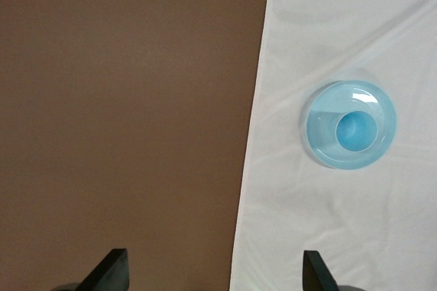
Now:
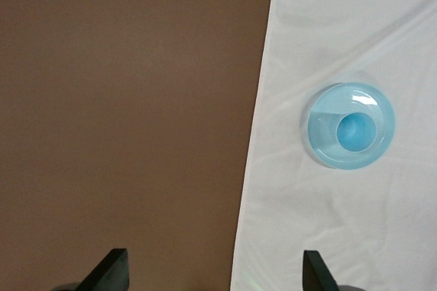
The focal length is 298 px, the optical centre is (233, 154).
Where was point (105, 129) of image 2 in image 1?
[100, 130]
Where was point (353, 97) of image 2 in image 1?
[353, 95]
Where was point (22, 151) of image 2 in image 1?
[16, 153]
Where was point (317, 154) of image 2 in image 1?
[316, 154]
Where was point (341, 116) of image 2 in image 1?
[341, 114]
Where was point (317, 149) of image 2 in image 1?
[317, 149]
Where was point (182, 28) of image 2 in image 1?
[177, 26]
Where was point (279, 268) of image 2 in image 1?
[279, 270]
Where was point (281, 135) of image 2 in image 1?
[280, 135]
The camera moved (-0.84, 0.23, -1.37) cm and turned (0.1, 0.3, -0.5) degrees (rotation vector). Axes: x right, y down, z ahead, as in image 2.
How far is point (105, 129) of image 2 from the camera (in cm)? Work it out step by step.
Same point in image 1: (100, 130)
Lens distortion: small
Corrected for the turn = (100, 130) rotated by (-0.1, -0.3, 0.5) degrees = (98, 129)
Disparity in x = 98 − 105 = -7 px, too small to triangulate
Estimated depth ≈ 65.2 cm
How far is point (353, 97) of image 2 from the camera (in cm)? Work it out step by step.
Same point in image 1: (353, 95)
Lens distortion: small
Corrected for the turn = (353, 95) rotated by (-0.1, -0.3, 0.5) degrees = (352, 97)
Disparity in x = 352 − 353 = -1 px, too small to triangulate
Estimated depth ≈ 61.7 cm
